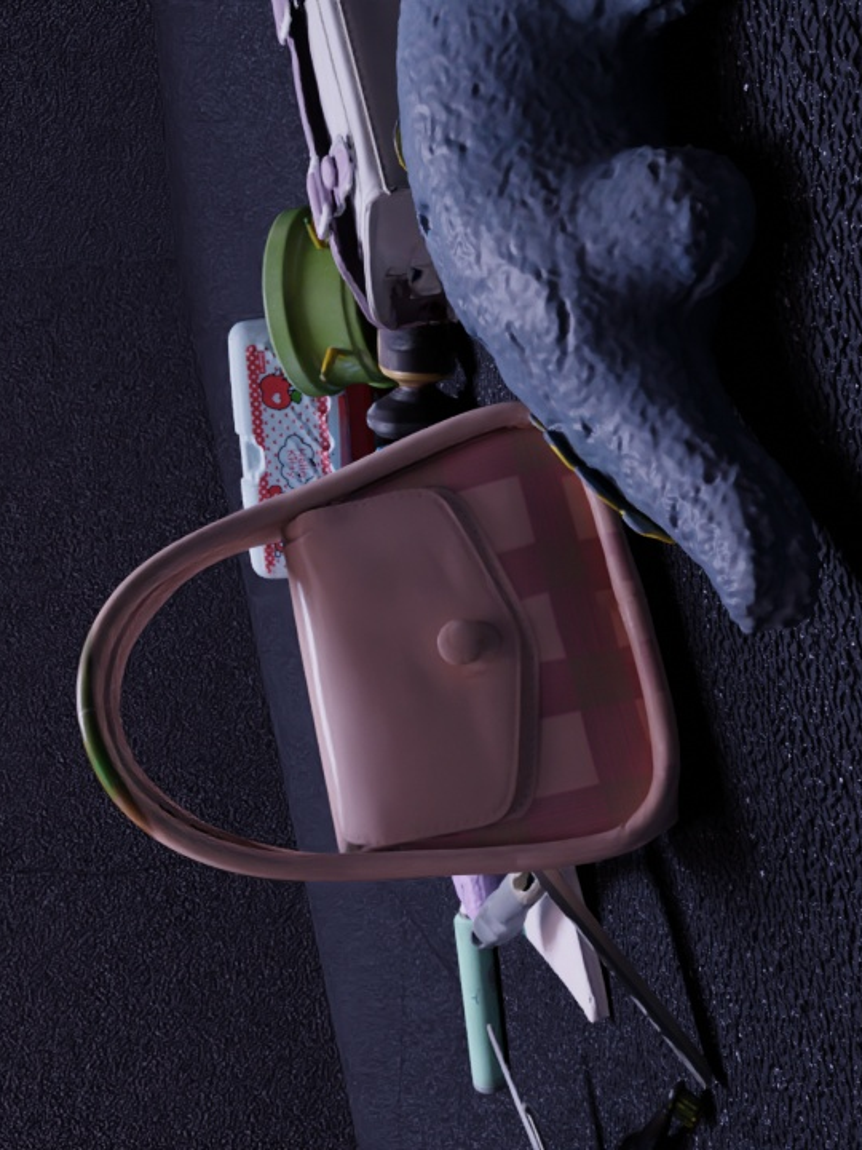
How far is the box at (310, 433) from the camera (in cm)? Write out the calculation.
Endpoints: (261, 319), (279, 579)
Actual size ~ 19.5 cm
Apparent size = sqrt((279 - 261)**2 + (579 - 319)**2) = 261 px
Focal length ~ 1460 px
Depth = focal length * actual size / apparent size = 1460 * 19.5 / 261 = 109.1 cm
